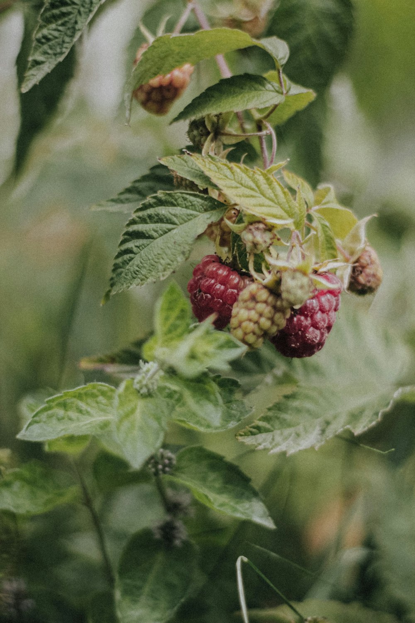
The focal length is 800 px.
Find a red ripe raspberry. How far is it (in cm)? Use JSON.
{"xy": [310, 322], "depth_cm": 19.4}
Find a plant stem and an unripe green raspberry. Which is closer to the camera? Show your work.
Plant stem: at (96, 527), depth ≈ 26.0 cm
Unripe green raspberry: at (257, 315), depth ≈ 18.4 cm
Comparison: 18.4 < 26.0
Answer: unripe green raspberry
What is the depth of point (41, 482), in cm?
23.8
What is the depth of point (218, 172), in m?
0.192
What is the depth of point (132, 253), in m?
0.197
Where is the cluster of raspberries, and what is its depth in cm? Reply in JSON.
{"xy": [263, 310], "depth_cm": 18.3}
